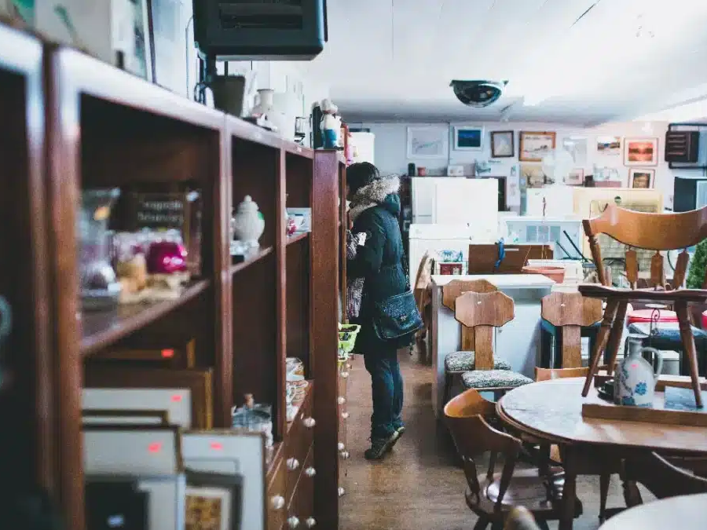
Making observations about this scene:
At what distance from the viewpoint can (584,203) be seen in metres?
10.0

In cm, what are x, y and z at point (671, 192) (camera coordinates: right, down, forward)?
(520, -118, 1144)

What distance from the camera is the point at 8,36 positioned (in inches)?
27.1

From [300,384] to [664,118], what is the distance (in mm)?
9433

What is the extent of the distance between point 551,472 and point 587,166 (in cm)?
918

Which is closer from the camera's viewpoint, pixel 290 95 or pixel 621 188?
pixel 290 95

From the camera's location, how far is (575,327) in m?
4.52

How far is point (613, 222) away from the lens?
273 centimetres

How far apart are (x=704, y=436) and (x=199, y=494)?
1976mm

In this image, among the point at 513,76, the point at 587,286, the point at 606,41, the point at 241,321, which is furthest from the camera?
the point at 513,76

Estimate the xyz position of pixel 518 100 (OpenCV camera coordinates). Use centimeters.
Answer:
(205, -204, 874)

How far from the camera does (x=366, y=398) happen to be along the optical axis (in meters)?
5.69

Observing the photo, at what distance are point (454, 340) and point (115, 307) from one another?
403 cm

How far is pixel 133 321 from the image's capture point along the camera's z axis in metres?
1.04

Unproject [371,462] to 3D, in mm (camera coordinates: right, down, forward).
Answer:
(114, 1204, 4327)

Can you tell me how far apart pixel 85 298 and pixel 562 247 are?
25.5 ft

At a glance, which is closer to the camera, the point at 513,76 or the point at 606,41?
the point at 606,41

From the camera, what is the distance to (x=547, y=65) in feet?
20.7

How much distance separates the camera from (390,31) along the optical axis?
5.03 metres

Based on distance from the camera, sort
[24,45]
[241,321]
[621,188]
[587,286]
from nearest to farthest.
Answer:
[24,45] < [241,321] < [587,286] < [621,188]

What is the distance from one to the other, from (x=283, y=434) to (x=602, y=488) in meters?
1.70

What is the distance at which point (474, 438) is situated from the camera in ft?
8.92

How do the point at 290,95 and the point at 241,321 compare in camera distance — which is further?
the point at 290,95
